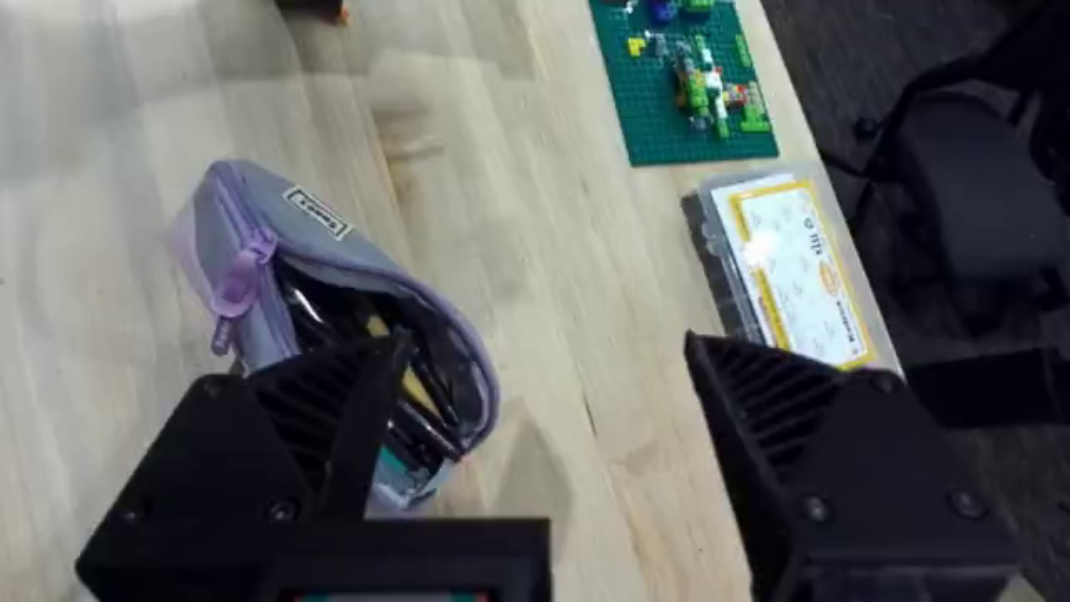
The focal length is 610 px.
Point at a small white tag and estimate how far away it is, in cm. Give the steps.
Location: (295, 194)
Opposite edges: (289, 189), (346, 234)
Size in pixels = √((346 - 289)² + (234 - 189)²) = 73 px
Actual size ≈ 4.1 cm
Depth = focal length × actual size / size in pixels = 610 × 4.1 / 73 = 34.3 cm
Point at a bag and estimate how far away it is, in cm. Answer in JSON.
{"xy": [298, 285], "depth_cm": 34.0}
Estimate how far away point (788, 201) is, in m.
0.505
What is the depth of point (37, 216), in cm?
34.1
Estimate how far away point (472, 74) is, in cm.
46.6
